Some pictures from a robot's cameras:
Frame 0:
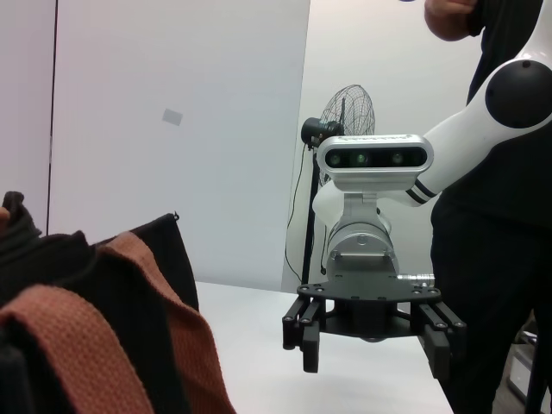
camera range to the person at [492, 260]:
82.6 centimetres
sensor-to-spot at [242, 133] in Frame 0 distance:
82.6 centimetres
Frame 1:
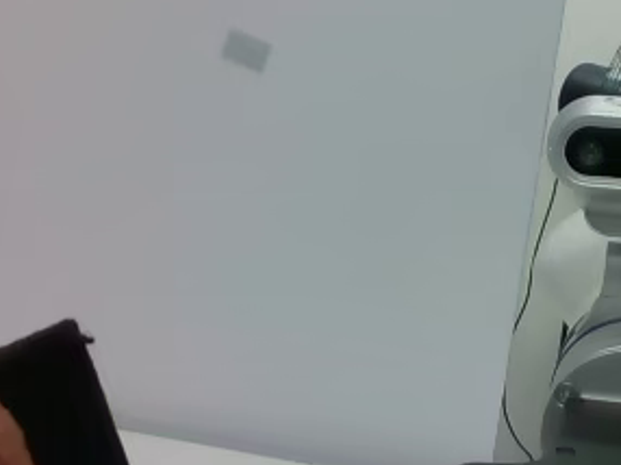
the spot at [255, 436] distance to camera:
88.7 centimetres
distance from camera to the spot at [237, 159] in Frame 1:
87.1 centimetres
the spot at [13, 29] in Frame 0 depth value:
73.6 centimetres
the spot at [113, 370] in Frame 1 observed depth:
90.3 centimetres
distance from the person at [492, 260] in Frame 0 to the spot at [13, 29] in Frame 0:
78.0 centimetres
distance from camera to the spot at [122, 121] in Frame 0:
84.3 centimetres
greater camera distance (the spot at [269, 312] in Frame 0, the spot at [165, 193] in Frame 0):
The spot at [165, 193] in Frame 0
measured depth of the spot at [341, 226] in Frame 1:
86.1 centimetres
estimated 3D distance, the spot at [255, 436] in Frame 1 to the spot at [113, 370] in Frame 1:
10.4 centimetres
